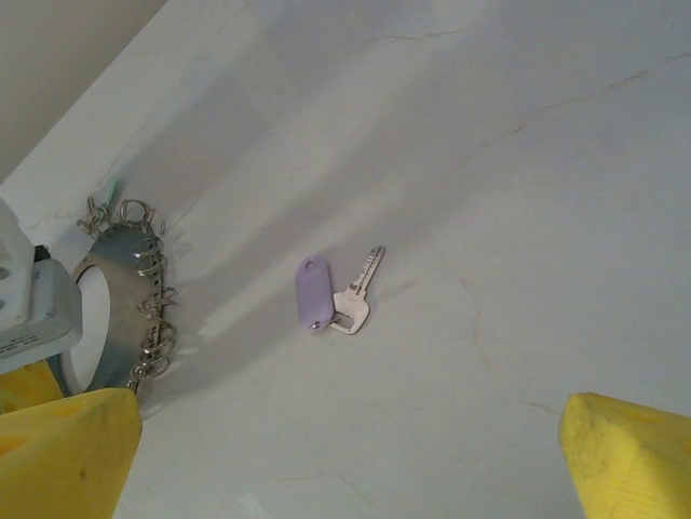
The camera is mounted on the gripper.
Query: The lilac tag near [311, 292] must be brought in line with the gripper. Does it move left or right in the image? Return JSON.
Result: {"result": "right"}
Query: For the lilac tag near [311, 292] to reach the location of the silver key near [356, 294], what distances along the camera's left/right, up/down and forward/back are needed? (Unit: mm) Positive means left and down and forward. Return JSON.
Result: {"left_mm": -25, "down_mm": 0, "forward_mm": -10}
